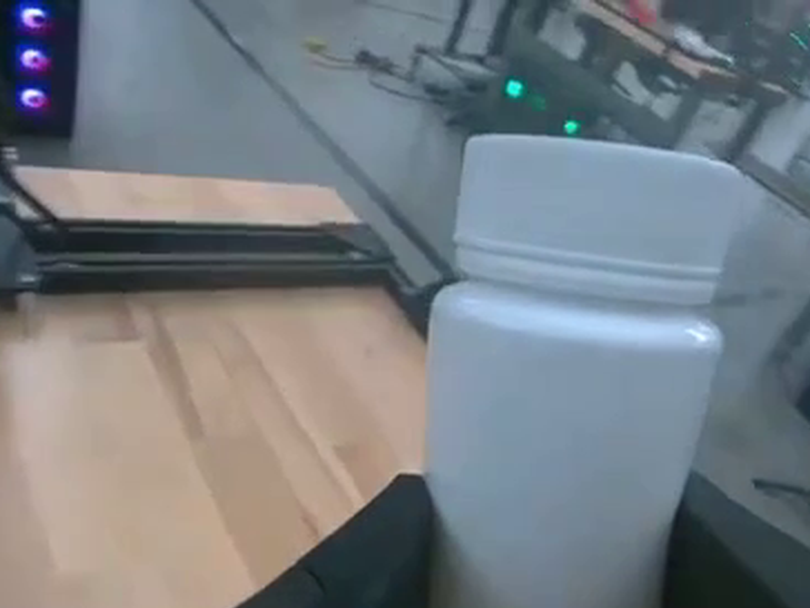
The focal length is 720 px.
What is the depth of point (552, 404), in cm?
8.4
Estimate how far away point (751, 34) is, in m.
3.301
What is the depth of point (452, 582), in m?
0.096
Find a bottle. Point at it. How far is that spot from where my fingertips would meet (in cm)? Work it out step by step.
Where the fingertips would meet: pixel (527, 517), depth ≈ 10.9 cm
Bottle: pixel (577, 346), depth ≈ 8.2 cm
Ahead = object depth - fingertip depth = 8.2 - 10.9 = -2.7 cm
Right of the fingertips ≈ 0.3 cm
Down from the fingertips ≈ -2.4 cm
Distance = sqrt(ahead^2 + right^2 + down^2) = sqrt((-2.7)^2 + 0.3^2 + (-2.4)^2) = 3.6 cm
